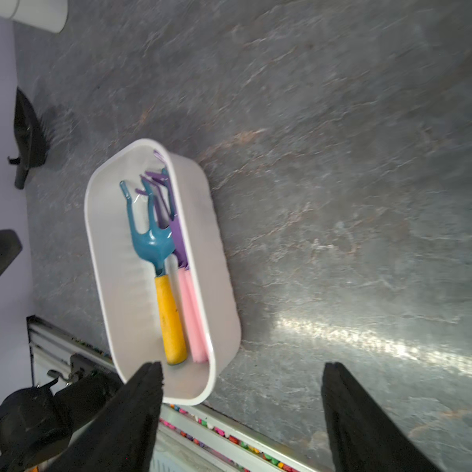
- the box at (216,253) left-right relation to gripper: Left.
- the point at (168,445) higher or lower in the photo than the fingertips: Lower.
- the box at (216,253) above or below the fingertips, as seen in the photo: Above.
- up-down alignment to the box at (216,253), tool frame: Down by 5.4 cm.
